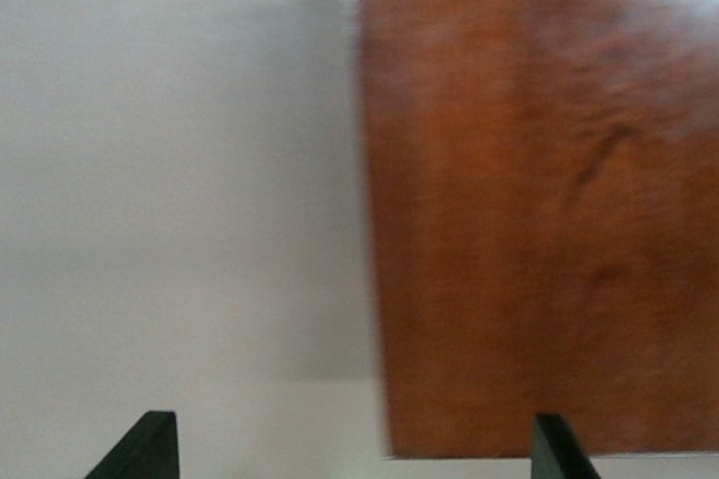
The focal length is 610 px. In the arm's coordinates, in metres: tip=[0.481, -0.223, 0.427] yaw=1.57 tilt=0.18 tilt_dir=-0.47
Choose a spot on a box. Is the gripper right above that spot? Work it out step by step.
Box: pixel (573, 181)
Where the gripper would land: (405, 226)
Error right in the picture ≈ 0.103 m
Error up in the picture ≈ 0.029 m
Picture right, in the arm's axes = (cos(yaw), sin(yaw)) = (cos(1.57), sin(1.57)) = (0.001, 1.000)
Picture up, in the arm's axes = (-sin(yaw), cos(yaw)) = (-1.000, 0.001)
Move = error right × picture right + error up × picture up = 0.103 × (0.001, 1.000) + 0.029 × (-1.000, 0.001) = (-0.029, 0.103) m
Goal = tip + move = (0.481, -0.223) + (-0.029, 0.103) = (0.452, -0.120) m
Distance to move = √((-0.029)² + 0.103²) = 0.107 m
Lined up (within 0.02 m)? 0.107 ≥ 0.02, so no
